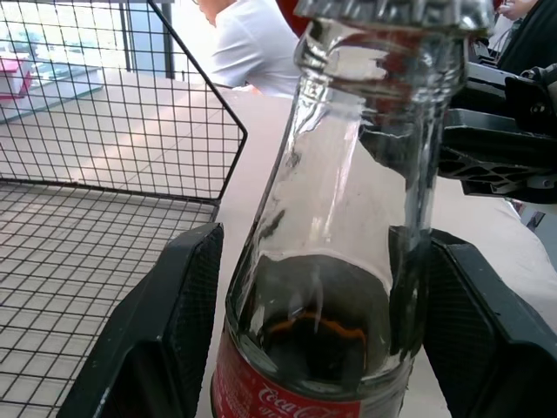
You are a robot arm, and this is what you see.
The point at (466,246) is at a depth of 0.076 m.
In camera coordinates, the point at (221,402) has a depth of 0.088 m.
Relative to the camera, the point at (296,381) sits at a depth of 0.071 m.
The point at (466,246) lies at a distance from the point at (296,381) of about 0.047 m.
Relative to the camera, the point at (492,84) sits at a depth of 0.120 m.
